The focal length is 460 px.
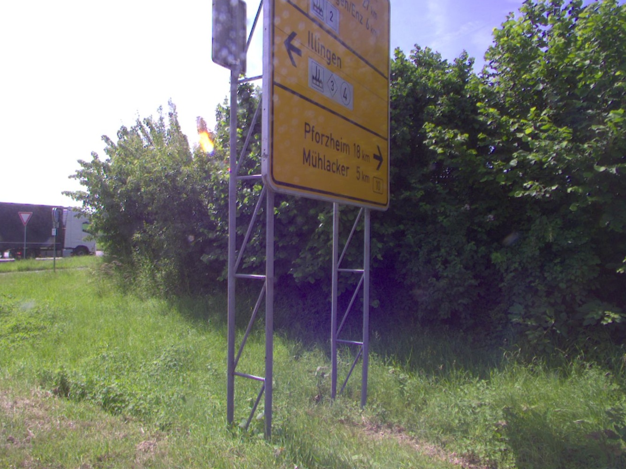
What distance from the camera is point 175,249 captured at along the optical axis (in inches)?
419

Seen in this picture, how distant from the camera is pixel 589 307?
637 centimetres

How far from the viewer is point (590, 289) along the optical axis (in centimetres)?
657

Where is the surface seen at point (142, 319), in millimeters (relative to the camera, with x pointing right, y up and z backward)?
(-3296, -1596, -8600)

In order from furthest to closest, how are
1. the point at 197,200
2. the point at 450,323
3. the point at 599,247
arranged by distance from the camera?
the point at 197,200 > the point at 450,323 > the point at 599,247

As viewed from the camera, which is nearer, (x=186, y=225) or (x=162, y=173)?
(x=162, y=173)

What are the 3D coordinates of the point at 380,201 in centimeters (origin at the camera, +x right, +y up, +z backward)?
(78, 38, -561)

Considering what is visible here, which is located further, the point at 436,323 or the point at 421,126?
the point at 421,126

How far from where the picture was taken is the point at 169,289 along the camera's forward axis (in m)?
11.0

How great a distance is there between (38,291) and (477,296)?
11385 mm

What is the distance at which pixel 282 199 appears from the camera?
29.0 feet

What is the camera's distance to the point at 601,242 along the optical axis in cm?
707

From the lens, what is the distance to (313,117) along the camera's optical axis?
13.7 ft

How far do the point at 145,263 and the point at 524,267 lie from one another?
9610 mm

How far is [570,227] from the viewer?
7.17 metres

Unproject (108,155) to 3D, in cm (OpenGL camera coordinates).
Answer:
(-682, 253, -1465)

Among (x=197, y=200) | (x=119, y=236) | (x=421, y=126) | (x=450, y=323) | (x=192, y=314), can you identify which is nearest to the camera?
(x=450, y=323)

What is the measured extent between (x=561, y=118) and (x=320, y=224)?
3.78 meters

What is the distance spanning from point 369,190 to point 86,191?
12899 mm

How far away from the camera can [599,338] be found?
21.2ft

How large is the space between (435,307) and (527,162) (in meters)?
2.34

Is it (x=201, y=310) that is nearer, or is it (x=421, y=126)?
(x=421, y=126)

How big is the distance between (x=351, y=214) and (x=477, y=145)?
2.81 metres
